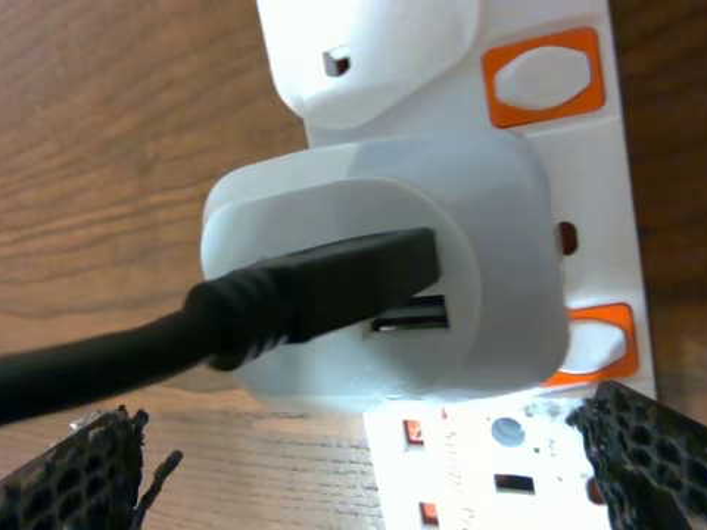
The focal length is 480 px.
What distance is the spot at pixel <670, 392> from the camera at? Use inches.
About 5 inches
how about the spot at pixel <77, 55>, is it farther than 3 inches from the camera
Yep
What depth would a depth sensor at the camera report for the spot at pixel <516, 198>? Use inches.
About 3 inches
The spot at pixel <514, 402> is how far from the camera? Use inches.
About 4 inches
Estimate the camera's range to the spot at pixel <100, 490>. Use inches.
About 3 inches
